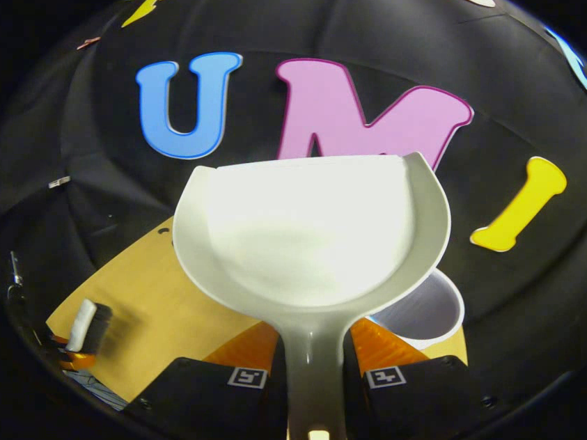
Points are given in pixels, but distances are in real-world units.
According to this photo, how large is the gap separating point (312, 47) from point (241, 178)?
27.4 centimetres

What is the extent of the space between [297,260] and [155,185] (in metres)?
0.622

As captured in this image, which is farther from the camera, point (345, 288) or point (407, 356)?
point (345, 288)

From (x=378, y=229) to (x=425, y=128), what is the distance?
25.4 cm

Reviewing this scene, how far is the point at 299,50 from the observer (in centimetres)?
25.3

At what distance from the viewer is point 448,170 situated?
30.3 centimetres

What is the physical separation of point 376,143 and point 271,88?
20.5cm

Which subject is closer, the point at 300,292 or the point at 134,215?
the point at 300,292

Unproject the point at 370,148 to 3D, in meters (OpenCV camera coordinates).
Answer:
(0.124, -0.133, 0.333)

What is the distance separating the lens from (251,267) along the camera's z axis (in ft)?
0.521

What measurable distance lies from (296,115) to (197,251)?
0.298 metres

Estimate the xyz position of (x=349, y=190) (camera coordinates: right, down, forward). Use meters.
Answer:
(0.044, -0.026, 0.170)

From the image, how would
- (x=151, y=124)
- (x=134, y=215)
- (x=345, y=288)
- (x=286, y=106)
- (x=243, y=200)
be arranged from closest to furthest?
(x=345, y=288) < (x=243, y=200) < (x=286, y=106) < (x=151, y=124) < (x=134, y=215)

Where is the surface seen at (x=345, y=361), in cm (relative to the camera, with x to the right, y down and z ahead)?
(2.1, 7.3, 7.9)

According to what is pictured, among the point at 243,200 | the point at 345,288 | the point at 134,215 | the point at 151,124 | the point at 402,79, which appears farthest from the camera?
the point at 134,215

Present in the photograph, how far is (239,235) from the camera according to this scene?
0.172 m

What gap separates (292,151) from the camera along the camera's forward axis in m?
0.382

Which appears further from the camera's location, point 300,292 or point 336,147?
point 336,147

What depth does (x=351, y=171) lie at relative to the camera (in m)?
0.175

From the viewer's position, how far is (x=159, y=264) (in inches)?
23.36

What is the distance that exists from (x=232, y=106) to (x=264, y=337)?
41.1cm

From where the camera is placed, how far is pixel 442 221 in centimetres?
12.5

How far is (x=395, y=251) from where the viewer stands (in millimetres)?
147
